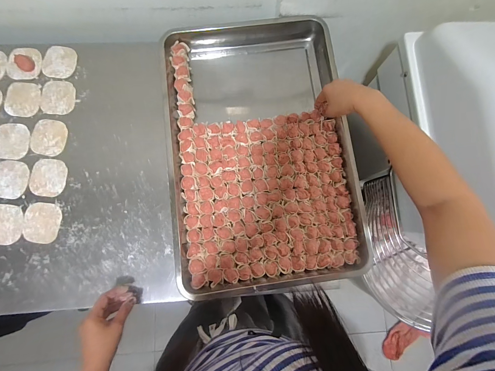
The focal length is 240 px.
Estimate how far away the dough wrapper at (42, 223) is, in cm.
50.7
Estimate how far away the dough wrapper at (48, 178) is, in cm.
52.3
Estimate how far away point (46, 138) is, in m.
0.54
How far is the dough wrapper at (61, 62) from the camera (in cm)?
56.8
